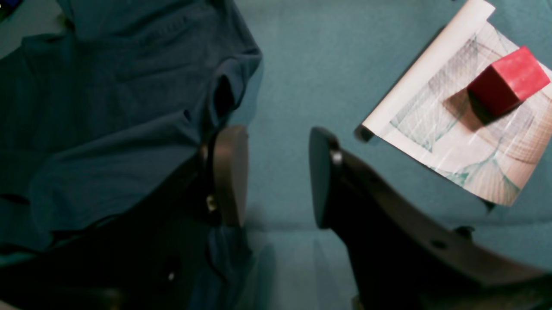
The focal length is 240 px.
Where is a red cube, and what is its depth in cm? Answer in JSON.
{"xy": [509, 82], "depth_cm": 15.1}
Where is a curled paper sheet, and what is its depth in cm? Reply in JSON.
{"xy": [453, 129], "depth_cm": 17.7}
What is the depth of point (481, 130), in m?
0.173
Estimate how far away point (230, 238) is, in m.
0.180
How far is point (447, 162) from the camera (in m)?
0.173
